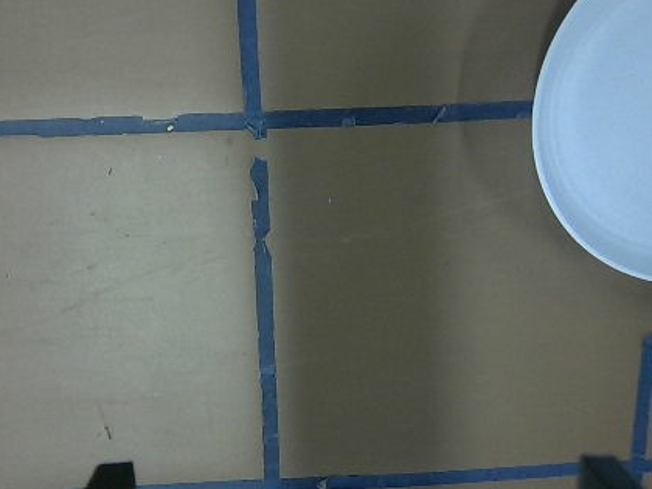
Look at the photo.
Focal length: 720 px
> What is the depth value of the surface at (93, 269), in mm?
425 mm
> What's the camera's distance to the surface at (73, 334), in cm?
43.6 cm
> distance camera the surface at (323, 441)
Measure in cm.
47.2 cm
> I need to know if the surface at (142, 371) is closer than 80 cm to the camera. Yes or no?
Yes
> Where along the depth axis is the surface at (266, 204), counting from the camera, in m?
0.420 m
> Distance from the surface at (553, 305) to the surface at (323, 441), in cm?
17.0 cm
